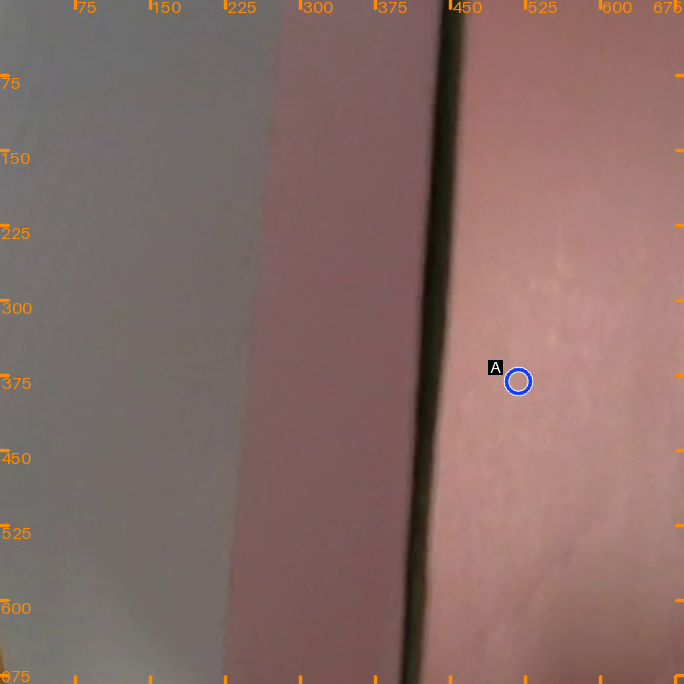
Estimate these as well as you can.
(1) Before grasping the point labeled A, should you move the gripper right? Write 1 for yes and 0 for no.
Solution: 1
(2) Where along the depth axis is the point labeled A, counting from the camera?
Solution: 7.2 cm
